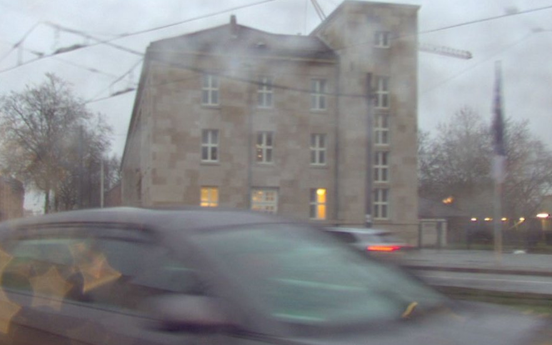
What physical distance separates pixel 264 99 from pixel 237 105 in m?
1.90

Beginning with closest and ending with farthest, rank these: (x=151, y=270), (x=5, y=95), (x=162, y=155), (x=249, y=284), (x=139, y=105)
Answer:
(x=151, y=270)
(x=249, y=284)
(x=162, y=155)
(x=139, y=105)
(x=5, y=95)

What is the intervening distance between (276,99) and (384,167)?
31.1ft

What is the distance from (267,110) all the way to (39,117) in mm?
36962

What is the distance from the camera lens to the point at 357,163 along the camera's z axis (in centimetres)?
4044

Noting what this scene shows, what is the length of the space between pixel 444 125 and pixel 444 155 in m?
3.37

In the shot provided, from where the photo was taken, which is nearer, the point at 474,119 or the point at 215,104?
the point at 215,104

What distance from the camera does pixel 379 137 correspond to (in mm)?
41295

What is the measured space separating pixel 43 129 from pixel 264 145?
3437 centimetres

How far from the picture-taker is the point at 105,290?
4.18 m

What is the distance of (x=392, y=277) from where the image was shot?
3619mm

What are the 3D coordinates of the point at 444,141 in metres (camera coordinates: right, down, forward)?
(17.30, -3.02, 66.97)

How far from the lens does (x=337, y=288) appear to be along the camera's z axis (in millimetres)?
3831

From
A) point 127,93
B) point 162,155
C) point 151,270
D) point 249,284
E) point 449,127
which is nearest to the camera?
point 151,270

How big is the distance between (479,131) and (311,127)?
3286cm

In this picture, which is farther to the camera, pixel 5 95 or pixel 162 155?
pixel 5 95

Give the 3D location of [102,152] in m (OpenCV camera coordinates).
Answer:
(-18.59, -2.11, 65.84)

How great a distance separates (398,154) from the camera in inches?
1623

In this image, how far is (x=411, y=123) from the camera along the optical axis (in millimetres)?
41634

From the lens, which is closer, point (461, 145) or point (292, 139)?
point (292, 139)

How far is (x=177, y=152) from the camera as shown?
3881cm

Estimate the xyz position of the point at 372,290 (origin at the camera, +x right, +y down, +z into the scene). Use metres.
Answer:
(0.57, 0.68, 3.72)

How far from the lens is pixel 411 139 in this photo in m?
41.6
